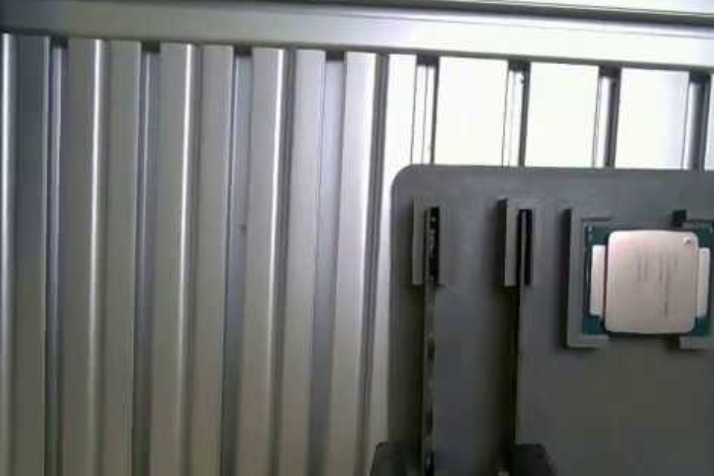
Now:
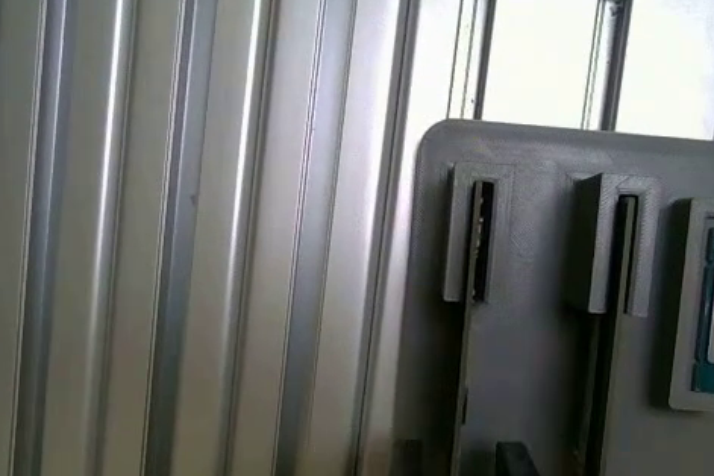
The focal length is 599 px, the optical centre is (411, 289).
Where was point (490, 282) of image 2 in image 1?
[441, 271]
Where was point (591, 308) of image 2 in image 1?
[507, 283]
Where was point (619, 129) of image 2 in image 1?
[526, 163]
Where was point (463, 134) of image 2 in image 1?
[420, 174]
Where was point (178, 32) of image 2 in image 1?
[226, 118]
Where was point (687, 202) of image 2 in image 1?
[569, 210]
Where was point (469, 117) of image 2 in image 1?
[425, 161]
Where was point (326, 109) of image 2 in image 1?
[329, 163]
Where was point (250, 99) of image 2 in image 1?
[278, 160]
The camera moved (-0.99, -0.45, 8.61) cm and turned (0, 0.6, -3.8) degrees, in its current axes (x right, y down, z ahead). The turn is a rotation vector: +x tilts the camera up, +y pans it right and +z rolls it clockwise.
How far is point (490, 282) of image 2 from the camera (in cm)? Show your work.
Match in image 1: (441, 271)
Lens distortion: small
Without the rotation = (441, 271) rotated by (0, -0.6, 3.8) degrees = (436, 273)
Shift in x = 436 - 490 = -54 px
Pixels from centre = 436 - 411 = 25 px
Depth = (focal length · move right - pixels from centre · move ahead) / shift = (599 · (-0.99) - 25 · 8.61) / (-54) = (-593.01 - 215.25) / (-54) = -808.26 / (-54) = 15.0 cm
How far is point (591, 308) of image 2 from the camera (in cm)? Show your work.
Match in image 1: (507, 283)
Lens distortion: small
Without the rotation = (507, 283) rotated by (0, -0.6, 3.8) degrees = (501, 289)
Shift in x = 501 - 591 = -90 px
Pixels from centre = 501 - 411 = 90 px
Depth = (focal length · move right - pixels from centre · move ahead) / shift = (599 · (-0.99) - 90 · 8.61) / (-90) = (-593.01 - 774.9) / (-90) = -1367.91 / (-90) = 15.2 cm
